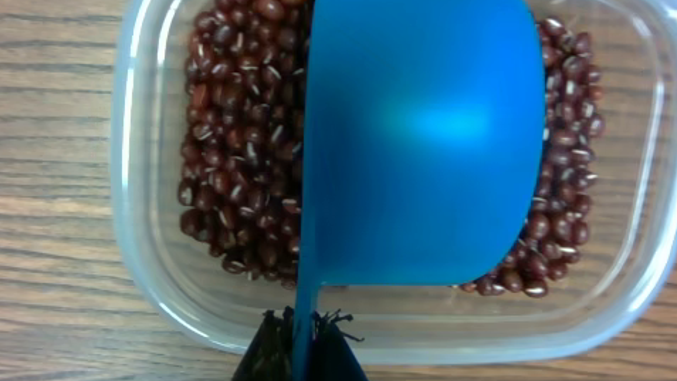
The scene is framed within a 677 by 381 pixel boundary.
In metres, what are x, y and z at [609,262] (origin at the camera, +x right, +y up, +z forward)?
(0.129, -0.034, 0.228)

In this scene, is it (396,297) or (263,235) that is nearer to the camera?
(263,235)

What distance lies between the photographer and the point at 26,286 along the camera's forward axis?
176 mm

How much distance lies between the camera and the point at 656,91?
21.4cm

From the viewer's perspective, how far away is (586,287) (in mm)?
228

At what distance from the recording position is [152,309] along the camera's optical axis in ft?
0.62

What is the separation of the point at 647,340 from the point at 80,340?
0.27m

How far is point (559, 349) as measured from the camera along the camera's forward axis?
0.744 ft

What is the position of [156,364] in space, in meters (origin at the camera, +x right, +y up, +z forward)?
(-0.078, -0.074, 0.194)

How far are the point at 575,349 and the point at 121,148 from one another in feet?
0.73

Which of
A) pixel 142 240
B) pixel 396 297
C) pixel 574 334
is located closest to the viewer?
pixel 142 240

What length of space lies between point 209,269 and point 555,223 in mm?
130

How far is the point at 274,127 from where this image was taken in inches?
5.60

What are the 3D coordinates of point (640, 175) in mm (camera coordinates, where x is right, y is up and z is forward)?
(140, 7, 222)

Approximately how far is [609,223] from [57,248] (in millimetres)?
243

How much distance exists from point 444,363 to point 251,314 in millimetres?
93

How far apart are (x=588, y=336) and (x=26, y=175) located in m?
0.26

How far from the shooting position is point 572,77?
0.503 ft

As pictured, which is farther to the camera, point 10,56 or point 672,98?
point 672,98

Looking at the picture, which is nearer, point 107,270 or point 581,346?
point 107,270

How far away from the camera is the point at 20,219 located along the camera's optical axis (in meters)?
0.17

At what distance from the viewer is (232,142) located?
0.463 feet

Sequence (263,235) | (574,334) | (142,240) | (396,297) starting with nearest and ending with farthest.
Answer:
1. (263,235)
2. (142,240)
3. (396,297)
4. (574,334)
